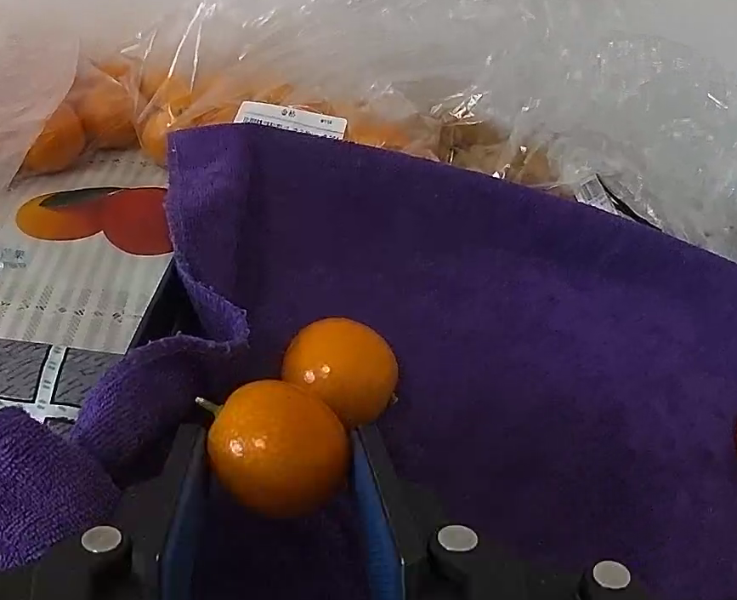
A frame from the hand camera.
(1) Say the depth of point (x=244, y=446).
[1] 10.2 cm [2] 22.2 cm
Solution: [1]
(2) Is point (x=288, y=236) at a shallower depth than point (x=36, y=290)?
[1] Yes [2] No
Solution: [2]
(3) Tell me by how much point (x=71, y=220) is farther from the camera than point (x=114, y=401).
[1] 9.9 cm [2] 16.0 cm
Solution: [1]
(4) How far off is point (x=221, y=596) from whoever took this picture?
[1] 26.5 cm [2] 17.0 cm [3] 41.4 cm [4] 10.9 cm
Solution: [4]
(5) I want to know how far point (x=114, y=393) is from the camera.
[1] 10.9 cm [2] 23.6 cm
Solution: [1]
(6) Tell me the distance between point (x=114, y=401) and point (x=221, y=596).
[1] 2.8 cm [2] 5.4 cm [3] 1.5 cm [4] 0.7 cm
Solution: [2]
